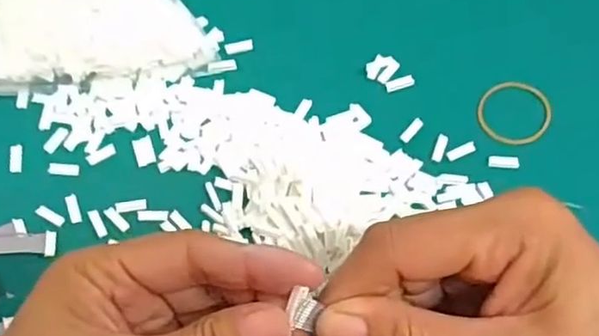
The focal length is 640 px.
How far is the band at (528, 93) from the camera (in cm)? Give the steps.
Opposite edges: (476, 114), (553, 114)
Actual size ≈ 3.7 cm
Apparent size = 553 - 476 = 77 px
Depth = focal length × actual size / apparent size = 640 × 3.7 / 77 = 30.8 cm
